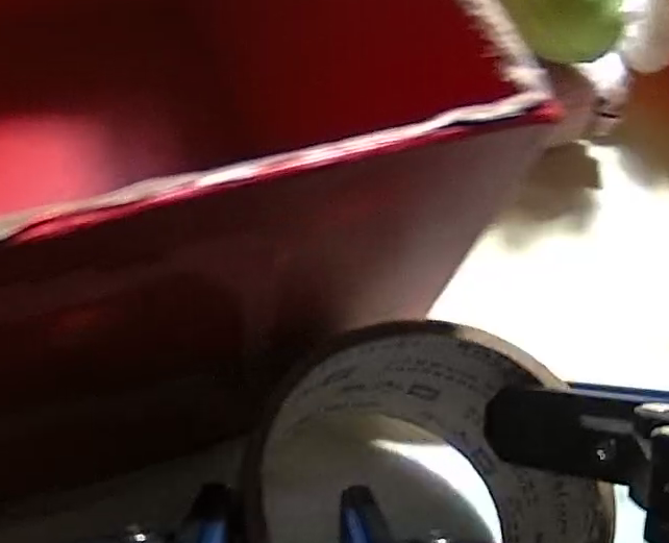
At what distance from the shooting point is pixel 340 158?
12.1 cm

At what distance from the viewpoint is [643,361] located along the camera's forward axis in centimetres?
27.4

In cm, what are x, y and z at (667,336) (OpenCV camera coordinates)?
(13.0, 2.4, 28.3)

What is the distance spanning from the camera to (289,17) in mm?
228

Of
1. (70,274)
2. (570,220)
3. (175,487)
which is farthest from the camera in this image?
(570,220)

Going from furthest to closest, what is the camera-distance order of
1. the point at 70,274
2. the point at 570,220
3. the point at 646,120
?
the point at 646,120 > the point at 570,220 > the point at 70,274

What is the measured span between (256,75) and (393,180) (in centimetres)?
14.3

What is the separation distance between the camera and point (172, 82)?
0.955 feet

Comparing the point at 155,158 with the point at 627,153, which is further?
the point at 627,153

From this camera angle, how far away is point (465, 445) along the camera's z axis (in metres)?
0.188

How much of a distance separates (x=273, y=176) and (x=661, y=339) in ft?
0.713

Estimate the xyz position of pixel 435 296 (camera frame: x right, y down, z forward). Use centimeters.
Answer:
(2.4, 0.6, 18.4)

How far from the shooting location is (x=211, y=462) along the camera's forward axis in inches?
8.55

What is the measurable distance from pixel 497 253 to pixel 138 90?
14.9 centimetres

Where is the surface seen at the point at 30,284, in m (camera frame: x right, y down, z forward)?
(-0.046, 0.002, 0.111)

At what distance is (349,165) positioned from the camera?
123 mm

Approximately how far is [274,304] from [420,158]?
0.144ft

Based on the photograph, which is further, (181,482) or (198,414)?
(181,482)

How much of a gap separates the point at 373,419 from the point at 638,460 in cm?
8.9

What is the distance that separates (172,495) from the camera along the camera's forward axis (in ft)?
0.689

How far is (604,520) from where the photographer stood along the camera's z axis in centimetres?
15.7

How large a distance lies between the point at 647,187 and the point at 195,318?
0.814ft
